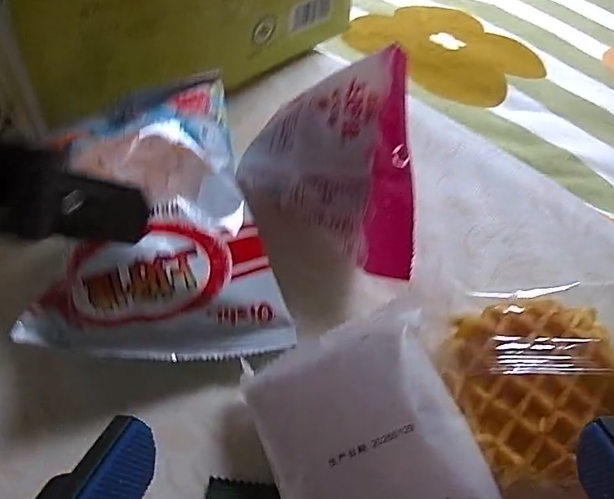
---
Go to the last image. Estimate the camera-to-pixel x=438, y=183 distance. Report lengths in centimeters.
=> About 26.5 centimetres from the camera.
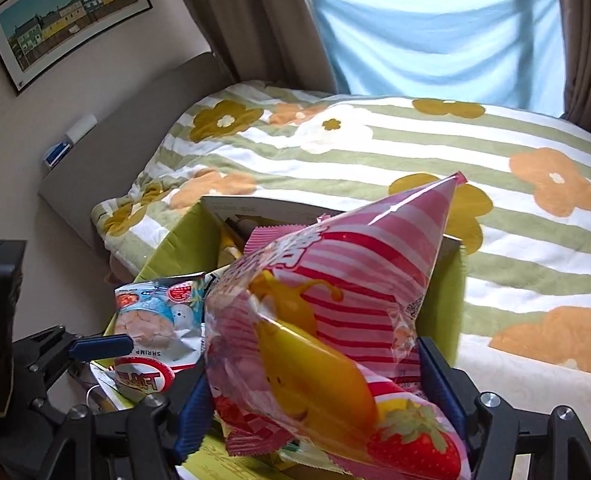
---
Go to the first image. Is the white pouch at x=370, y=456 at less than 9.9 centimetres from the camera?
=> Nope
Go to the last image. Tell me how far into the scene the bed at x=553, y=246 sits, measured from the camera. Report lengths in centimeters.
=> I'd say 43.8 centimetres.
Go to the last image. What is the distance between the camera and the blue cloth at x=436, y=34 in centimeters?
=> Somewhere near 88.2 centimetres.
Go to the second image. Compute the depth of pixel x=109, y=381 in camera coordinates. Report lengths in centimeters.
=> The depth is 21.8 centimetres.
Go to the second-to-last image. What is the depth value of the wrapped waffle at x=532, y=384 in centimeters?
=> Maybe 17.1 centimetres.
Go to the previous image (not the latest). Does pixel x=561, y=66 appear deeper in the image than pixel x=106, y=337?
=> Yep
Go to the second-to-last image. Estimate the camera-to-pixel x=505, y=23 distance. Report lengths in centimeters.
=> Its depth is about 73.9 centimetres.
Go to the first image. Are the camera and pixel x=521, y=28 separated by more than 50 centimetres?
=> Yep
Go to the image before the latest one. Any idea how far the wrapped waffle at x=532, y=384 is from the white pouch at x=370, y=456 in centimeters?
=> Close to 7.2 centimetres.
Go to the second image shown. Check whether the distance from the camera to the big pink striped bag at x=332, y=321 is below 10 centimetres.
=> Yep
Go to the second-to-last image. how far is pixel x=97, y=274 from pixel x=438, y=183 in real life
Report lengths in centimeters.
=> Roughly 18.0 centimetres in a straight line.
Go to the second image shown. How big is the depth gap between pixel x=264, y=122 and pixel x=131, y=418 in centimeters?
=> Roughly 101.1 centimetres farther from the camera.
